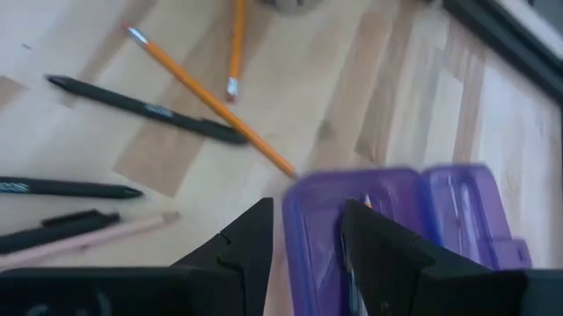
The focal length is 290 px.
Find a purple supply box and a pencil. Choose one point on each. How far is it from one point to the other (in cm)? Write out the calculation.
Purple supply box: at (458, 219), depth ≈ 32.9 cm
Pencil: at (151, 47), depth ≈ 22.7 cm
Gap in the image plane ≈ 34.8 cm
Depth gap = 32.9 - 22.7 = 10.2 cm
Straight-line distance = √(gap in the image plane² + depth gap²) = √(34.8² + 10.2²) = 36.3 cm
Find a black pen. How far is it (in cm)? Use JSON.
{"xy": [204, 126], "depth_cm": 22.5}
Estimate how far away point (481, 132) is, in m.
0.38
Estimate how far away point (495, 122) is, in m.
0.40
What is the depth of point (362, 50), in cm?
32.7
